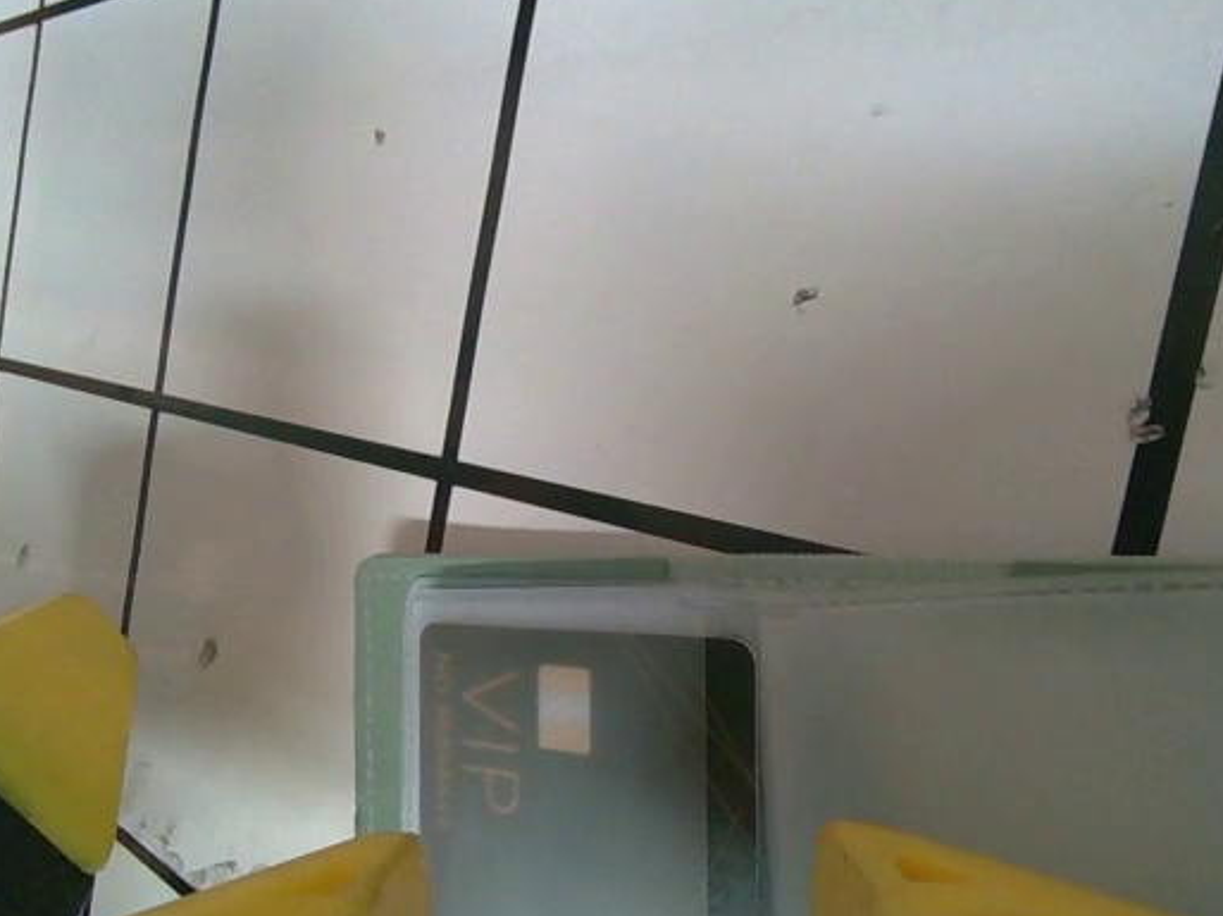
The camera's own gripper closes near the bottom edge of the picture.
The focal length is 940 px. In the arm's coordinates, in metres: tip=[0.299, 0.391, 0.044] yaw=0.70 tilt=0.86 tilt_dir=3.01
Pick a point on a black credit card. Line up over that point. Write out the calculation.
Black credit card: at (587, 757)
Going straight down, the gripper lands at: (699, 851)
Error right in the image ≈ -0.013 m
Error up in the image ≈ 0.010 m
Image right, in the arm's axes = (cos(yaw), sin(yaw)) = (cos(0.70), sin(0.70)) = (0.765, 0.644)
Image up, in the arm's axes = (-sin(yaw), cos(yaw)) = (-0.644, 0.765)
Move = error right · image right + error up · image up = -0.013 · (0.765, 0.644) + 0.010 · (-0.644, 0.765) = (-0.016, -0.001) m
Target = tip + move = (0.299, 0.391) + (-0.016, -0.001) = (0.283, 0.390) m
Distance to move = √((-0.016)² + (-0.001)²) = 0.016 m
Lined up already (within 0.02 m)? 0.016 < 0.02, so yes
